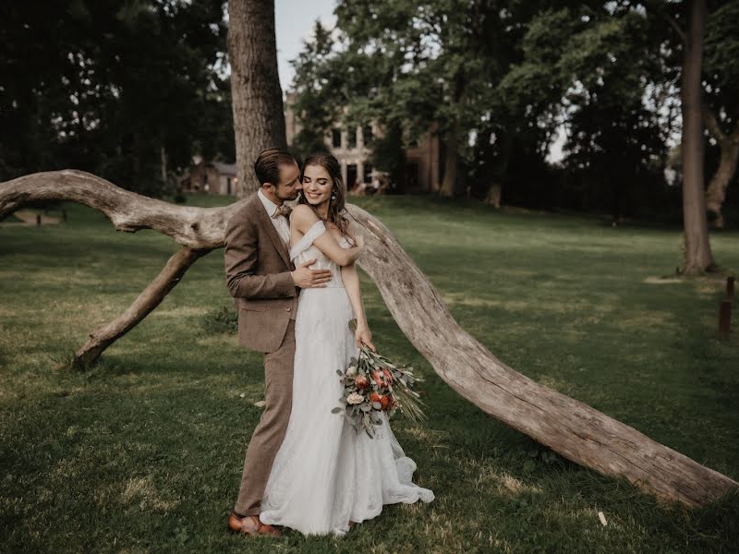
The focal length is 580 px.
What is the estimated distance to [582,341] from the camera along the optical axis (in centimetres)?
935

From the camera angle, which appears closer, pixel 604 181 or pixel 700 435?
pixel 700 435

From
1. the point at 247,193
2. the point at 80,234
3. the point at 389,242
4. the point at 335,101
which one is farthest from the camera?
the point at 335,101

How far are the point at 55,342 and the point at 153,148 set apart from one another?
2459 cm

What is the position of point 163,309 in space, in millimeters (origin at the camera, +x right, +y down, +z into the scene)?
(-3746, 598, 10491)

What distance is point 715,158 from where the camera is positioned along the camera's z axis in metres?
42.8

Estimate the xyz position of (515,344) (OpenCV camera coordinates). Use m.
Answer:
(2.28, 1.06, 9.04)

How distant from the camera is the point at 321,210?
3524 millimetres

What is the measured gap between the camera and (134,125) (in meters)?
21.4

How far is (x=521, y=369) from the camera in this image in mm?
7742

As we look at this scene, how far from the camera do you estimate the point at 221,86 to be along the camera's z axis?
92.7ft

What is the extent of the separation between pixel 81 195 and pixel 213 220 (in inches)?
59.0

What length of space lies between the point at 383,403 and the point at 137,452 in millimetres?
2454

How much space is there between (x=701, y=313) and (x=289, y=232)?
1071cm

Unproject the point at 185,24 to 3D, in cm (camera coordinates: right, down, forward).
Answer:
(-527, -723, 1648)

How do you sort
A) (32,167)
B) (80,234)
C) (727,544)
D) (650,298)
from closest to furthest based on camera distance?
(727,544) → (650,298) → (80,234) → (32,167)

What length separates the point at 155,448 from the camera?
15.9 ft

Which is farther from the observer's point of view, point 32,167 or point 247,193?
point 32,167

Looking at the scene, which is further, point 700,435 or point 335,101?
point 335,101

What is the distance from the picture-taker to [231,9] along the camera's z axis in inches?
319

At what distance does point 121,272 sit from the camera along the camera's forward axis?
14219mm

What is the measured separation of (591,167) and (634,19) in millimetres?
22585

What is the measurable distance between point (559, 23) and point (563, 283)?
61.0ft
